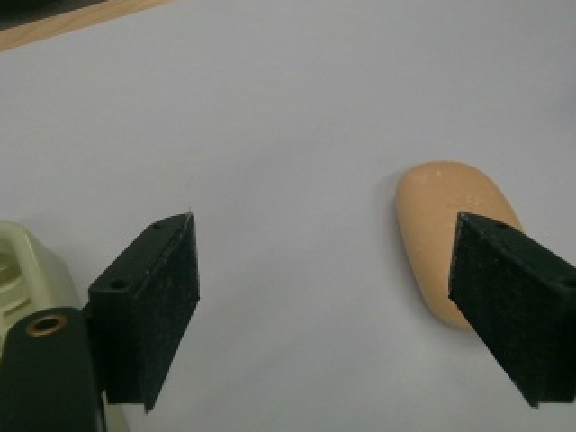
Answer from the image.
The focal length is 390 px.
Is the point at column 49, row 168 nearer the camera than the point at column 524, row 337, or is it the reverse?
point at column 524, row 337

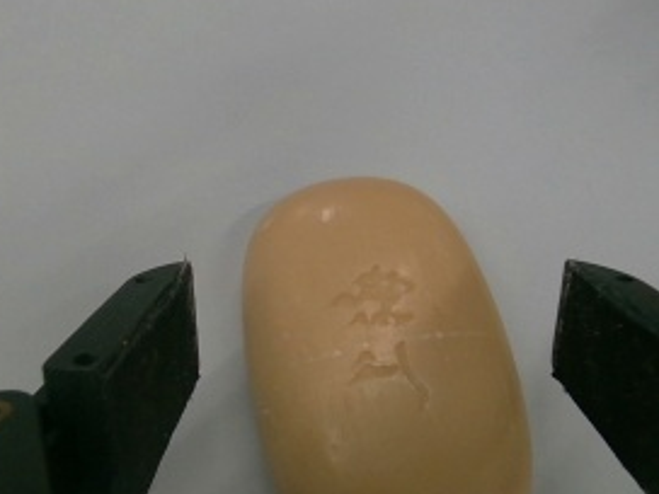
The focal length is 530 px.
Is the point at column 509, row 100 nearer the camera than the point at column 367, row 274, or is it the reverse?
point at column 367, row 274

